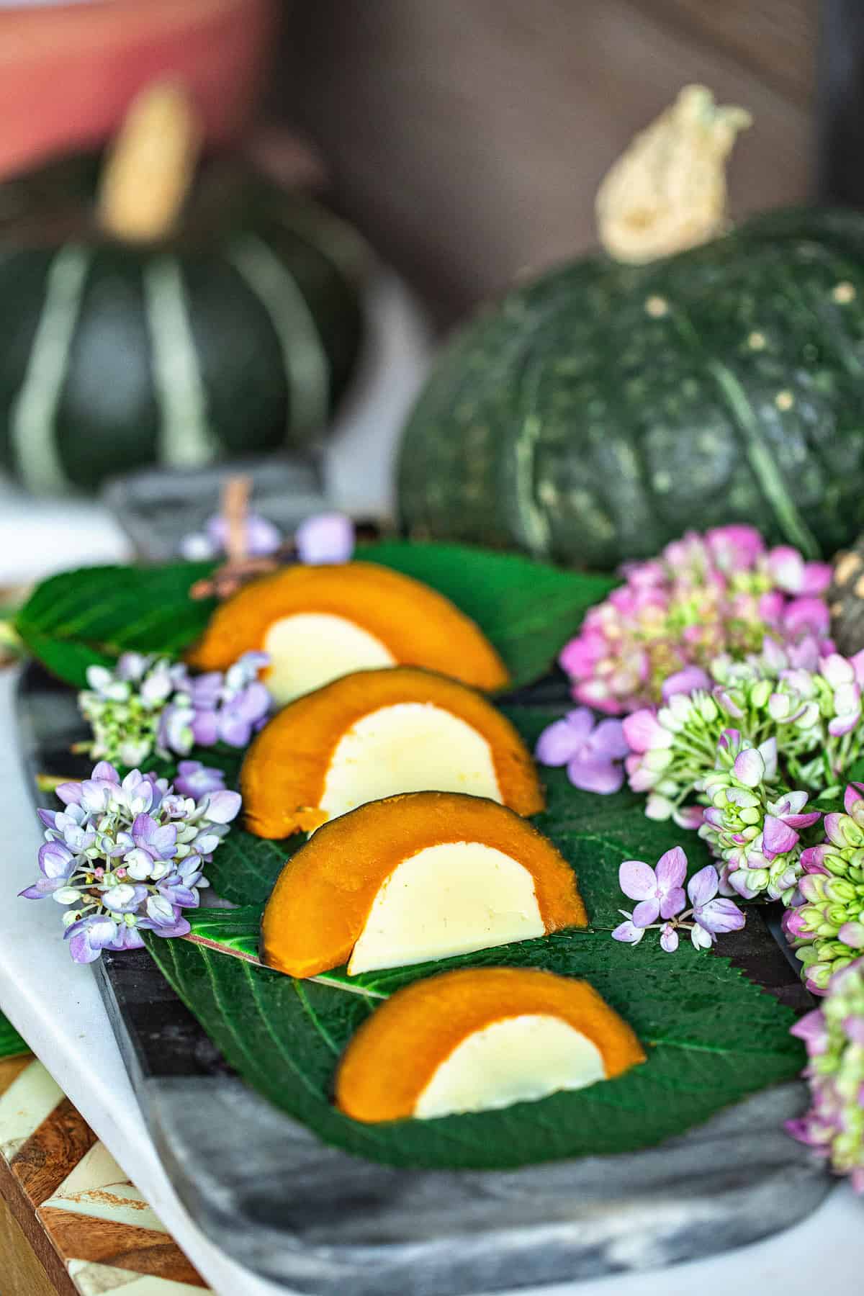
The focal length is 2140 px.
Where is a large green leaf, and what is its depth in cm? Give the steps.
Location: (640, 983)
Opposite edges: (163, 972), (790, 1019)
Apparent size = √((790 - 163)² + (1019 - 972)²) = 629 px
Actual size ≈ 15.1 cm
Depth = focal length × actual size / apparent size = 2140 × 15.1 / 629 = 51.4 cm
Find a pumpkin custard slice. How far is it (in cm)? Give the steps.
Location: (345, 630)
Opposite edges: (210, 622), (484, 635)
Apparent size = √((484 - 210)² + (635 - 622)²) = 274 px
Actual size ≈ 8.3 cm
Depth = focal length × actual size / apparent size = 2140 × 8.3 / 274 = 64.8 cm
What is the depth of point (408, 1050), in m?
0.490
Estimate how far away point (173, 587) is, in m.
0.706
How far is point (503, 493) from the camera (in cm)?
74.4
